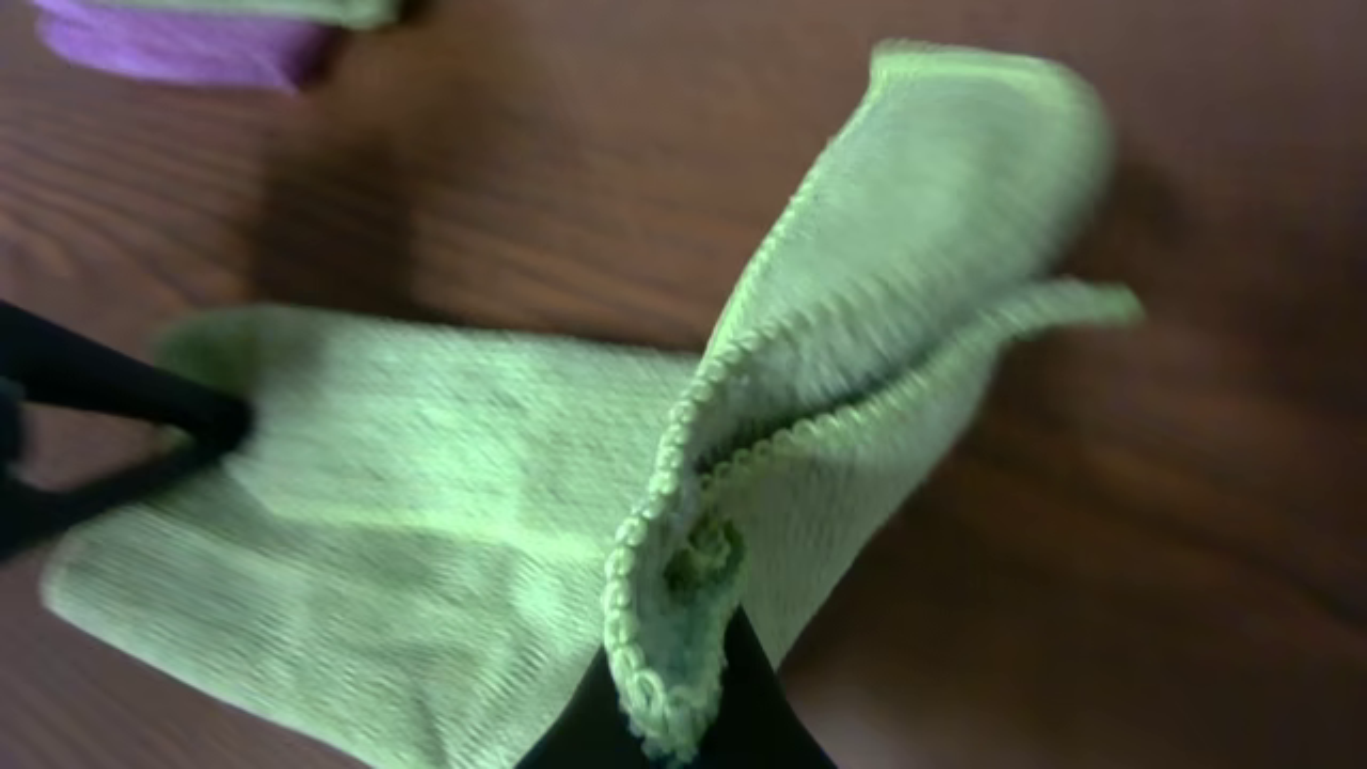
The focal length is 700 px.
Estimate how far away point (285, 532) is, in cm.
20.5
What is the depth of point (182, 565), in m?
0.208
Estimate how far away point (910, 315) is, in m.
0.154
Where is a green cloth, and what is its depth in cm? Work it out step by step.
Pixel: (353, 584)
Edges: (137, 657), (1081, 286)
Size in the image = √((1081 - 137)² + (657 - 286)²) = 1014 px
True size ≈ 27.8 cm
Depth = focal length · true size / size in the image = 700 · 27.8 / 1014 = 19.2 cm
